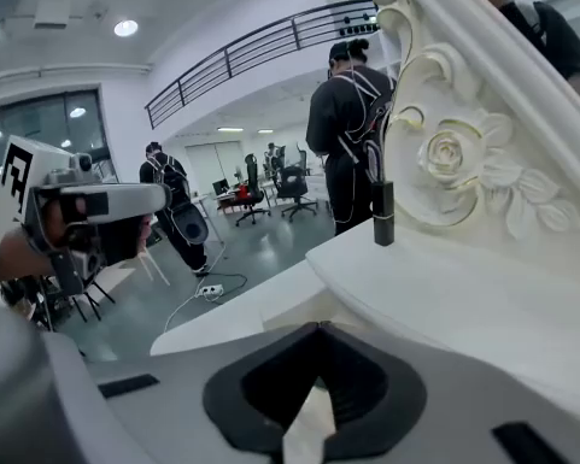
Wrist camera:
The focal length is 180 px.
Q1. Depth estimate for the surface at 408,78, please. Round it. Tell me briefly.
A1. Maybe 13 cm.

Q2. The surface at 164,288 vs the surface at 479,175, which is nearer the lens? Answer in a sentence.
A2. The surface at 479,175 is the nearer one.

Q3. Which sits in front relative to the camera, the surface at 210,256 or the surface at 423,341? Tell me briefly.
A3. The surface at 423,341, it seems.

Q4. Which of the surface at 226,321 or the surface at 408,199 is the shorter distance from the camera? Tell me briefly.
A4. Going with the surface at 408,199.

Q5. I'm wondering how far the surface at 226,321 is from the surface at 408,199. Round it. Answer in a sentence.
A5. That's roughly 33 cm.

